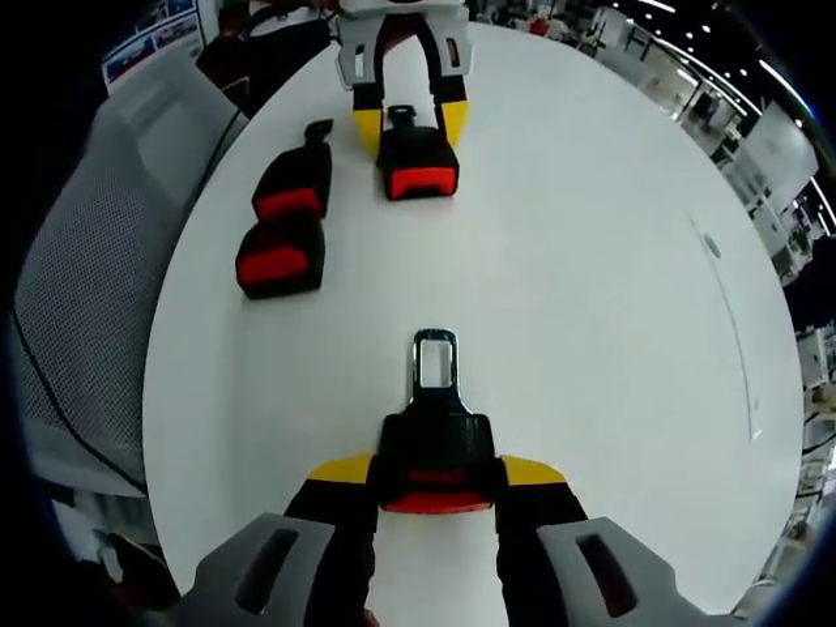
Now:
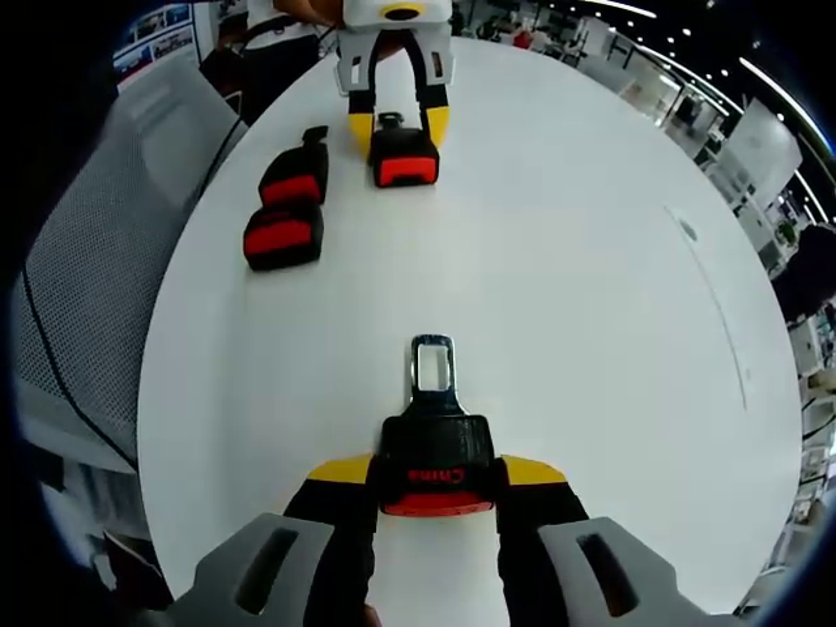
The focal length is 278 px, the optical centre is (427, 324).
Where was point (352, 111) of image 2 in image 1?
[357, 107]
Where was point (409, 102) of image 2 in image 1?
[423, 95]
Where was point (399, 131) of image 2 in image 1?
[411, 129]
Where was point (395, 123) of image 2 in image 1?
[407, 118]
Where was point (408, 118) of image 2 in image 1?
[421, 112]
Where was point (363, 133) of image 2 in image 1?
[371, 131]
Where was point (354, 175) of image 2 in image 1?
[361, 179]
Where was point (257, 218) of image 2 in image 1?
[252, 237]
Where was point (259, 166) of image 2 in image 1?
[259, 167]
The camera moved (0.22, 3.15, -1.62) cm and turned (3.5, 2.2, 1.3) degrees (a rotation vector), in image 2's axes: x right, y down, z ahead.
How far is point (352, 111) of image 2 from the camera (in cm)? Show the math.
Same point in image 1: (357, 107)
Lens distortion: too large to triangulate
Depth ~ 17.7 cm
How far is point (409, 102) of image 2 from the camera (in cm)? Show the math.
Same point in image 1: (423, 95)
Lens distortion: too large to triangulate
Depth ~ 29.6 cm
